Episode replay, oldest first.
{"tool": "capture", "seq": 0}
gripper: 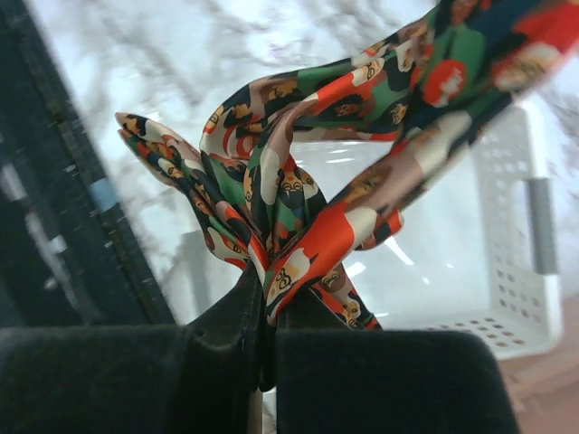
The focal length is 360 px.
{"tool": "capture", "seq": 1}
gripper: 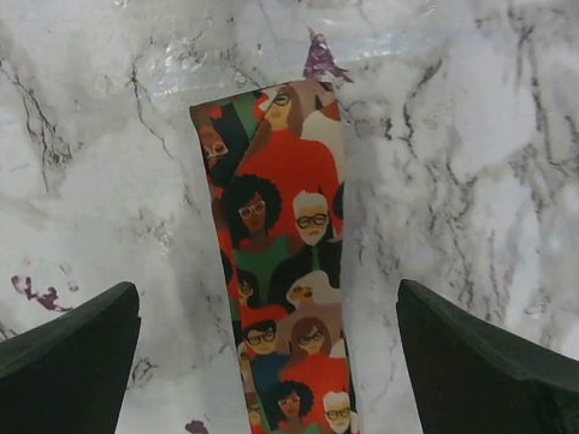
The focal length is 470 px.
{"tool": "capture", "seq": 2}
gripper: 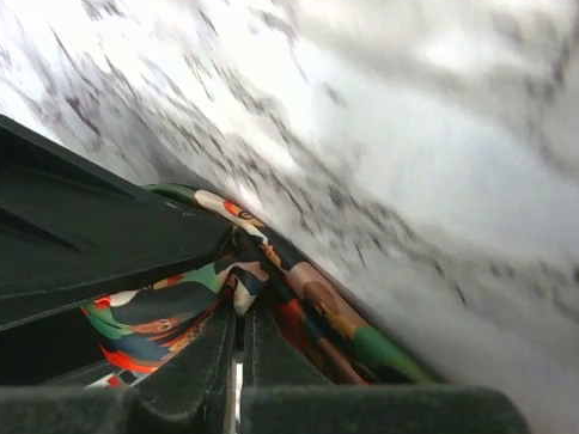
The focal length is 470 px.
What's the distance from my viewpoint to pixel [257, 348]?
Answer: Around 9.7 cm.
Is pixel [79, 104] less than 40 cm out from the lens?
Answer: Yep.
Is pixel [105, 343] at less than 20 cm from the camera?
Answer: Yep.
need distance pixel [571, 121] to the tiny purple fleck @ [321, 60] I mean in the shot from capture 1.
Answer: Around 8.2 cm.
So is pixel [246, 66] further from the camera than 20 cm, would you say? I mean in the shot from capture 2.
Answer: Nope.
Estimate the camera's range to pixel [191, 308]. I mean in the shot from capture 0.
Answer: Around 37.8 cm.
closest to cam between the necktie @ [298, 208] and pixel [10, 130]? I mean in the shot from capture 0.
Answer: The necktie @ [298, 208].
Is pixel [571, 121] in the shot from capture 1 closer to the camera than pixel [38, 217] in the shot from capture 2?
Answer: Nope.
